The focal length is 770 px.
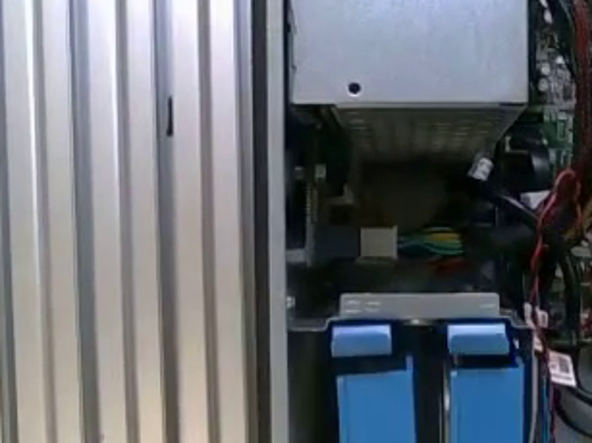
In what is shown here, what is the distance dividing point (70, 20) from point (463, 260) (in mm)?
219

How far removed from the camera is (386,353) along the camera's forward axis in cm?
20.7

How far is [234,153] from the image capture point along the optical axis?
37.1cm

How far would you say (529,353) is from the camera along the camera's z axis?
207mm

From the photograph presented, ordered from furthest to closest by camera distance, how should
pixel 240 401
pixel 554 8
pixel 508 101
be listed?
pixel 240 401 → pixel 554 8 → pixel 508 101

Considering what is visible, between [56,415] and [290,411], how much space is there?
20.7 cm

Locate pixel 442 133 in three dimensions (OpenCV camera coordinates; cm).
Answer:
(4.8, -2.9, 24.8)

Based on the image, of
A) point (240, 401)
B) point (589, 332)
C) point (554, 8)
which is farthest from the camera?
point (240, 401)

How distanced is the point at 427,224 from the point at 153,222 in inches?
5.05

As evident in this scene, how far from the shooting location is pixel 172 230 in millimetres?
372

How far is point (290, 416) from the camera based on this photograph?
7.94 inches

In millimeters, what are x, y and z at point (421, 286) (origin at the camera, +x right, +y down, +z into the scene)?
(44, 23, 267)

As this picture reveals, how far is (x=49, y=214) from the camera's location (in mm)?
377

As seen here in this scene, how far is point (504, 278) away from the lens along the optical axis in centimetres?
29.0

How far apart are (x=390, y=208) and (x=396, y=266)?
0.266 feet

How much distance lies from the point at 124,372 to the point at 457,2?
245mm

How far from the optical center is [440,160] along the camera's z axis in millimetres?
320

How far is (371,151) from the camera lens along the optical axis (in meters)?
0.297

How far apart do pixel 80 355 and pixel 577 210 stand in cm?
23.7

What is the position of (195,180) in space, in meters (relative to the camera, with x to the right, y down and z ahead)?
(-0.046, -0.019, 0.372)

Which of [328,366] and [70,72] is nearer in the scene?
[328,366]

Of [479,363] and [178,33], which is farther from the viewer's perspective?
[178,33]
